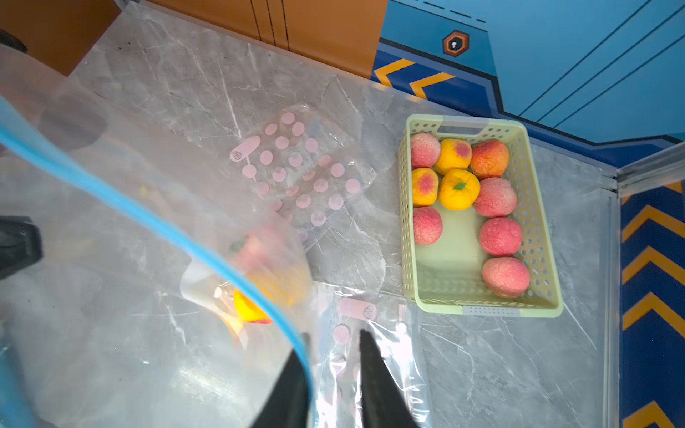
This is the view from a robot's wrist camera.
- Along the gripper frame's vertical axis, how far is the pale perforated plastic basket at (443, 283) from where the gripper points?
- 20.3 centimeters down
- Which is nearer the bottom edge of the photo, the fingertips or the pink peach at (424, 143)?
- the fingertips
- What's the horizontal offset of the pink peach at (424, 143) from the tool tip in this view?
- 15.1 centimeters to the right
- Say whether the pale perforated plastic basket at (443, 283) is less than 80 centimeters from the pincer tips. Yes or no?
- yes
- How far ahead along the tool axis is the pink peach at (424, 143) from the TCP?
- 35.6 centimeters
